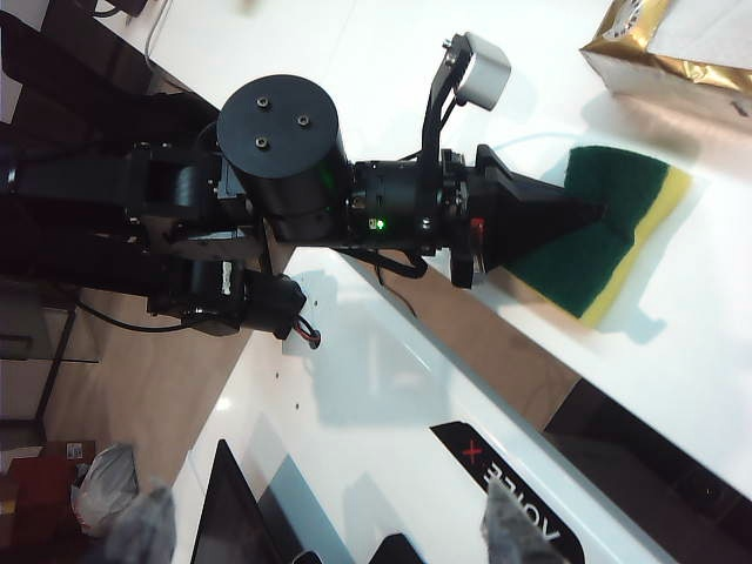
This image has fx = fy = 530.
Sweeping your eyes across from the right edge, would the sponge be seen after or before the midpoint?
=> Before.
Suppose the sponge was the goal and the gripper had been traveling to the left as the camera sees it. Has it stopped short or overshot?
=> Overshot.
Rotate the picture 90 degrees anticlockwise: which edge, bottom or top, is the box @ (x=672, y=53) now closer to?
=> Top.
